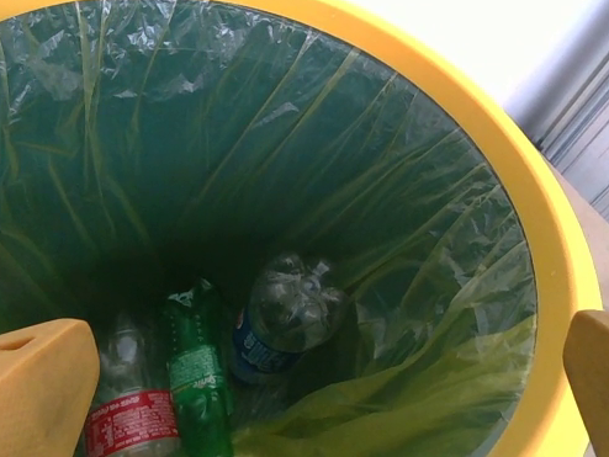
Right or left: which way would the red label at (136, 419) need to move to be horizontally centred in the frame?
right
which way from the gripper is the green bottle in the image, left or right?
left
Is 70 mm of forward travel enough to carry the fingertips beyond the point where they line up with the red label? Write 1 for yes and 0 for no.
0
